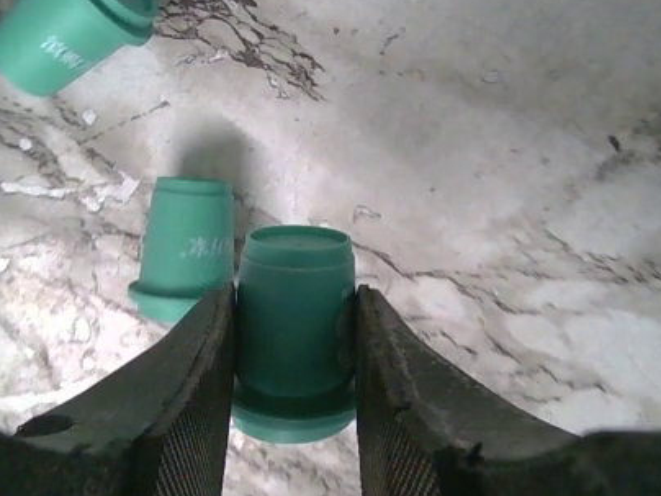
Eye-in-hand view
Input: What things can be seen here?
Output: Three small green cups, dark gripper fingers, a marbled surface
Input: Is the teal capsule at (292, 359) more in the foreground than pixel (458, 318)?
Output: yep
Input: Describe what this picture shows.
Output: A dark two-fingered gripper is around a small green cup-shaped container on a grey and white marbled surface, with two similar containers to its left.
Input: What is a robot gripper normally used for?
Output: It is used to grasp, hold and move objects.
